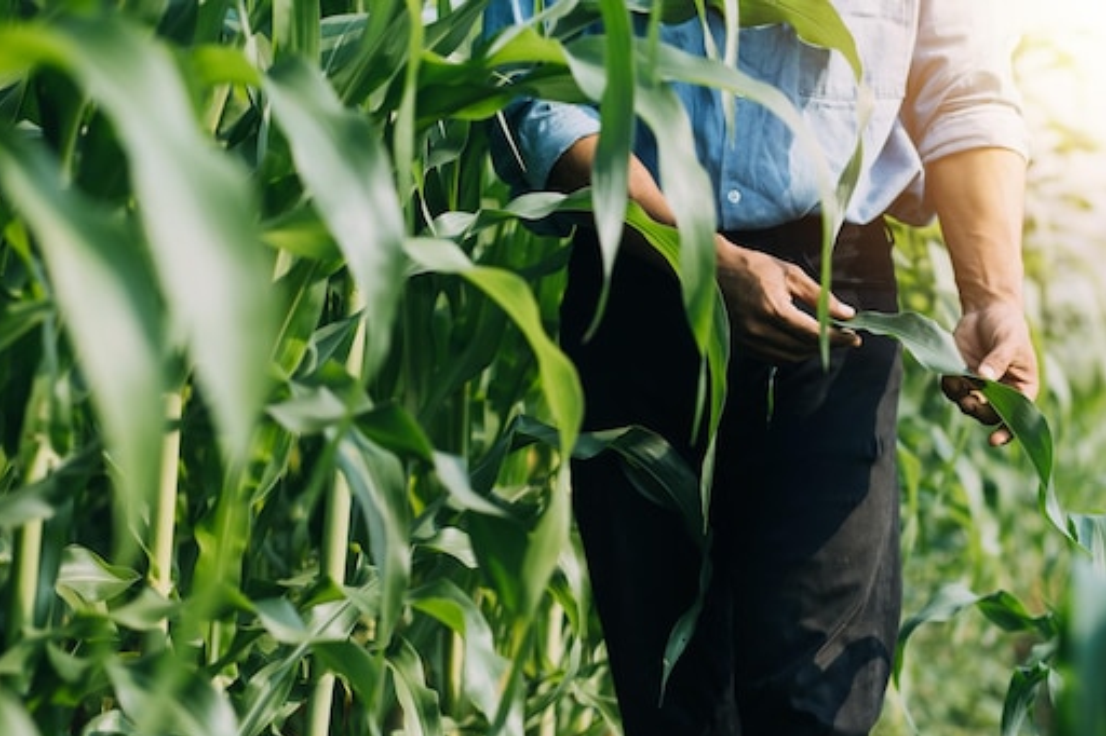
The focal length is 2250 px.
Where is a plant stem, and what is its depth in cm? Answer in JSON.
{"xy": [338, 575], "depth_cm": 236.4}
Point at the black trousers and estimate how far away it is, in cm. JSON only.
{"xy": [765, 536], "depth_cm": 253.9}
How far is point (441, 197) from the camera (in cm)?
252.1
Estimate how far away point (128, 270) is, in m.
1.557
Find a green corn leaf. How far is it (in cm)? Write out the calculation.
Position in the image: (178, 208)
Edge pixels: (87, 18), (247, 445)
Apparent span = √((247 - 87)² + (445 - 18)²) = 456 px
Physical span ≈ 31.4 cm
Distance from the camera = focal length · physical span / apparent span = 2250 · 31.4 / 456 = 154.9 cm
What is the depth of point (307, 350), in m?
2.153
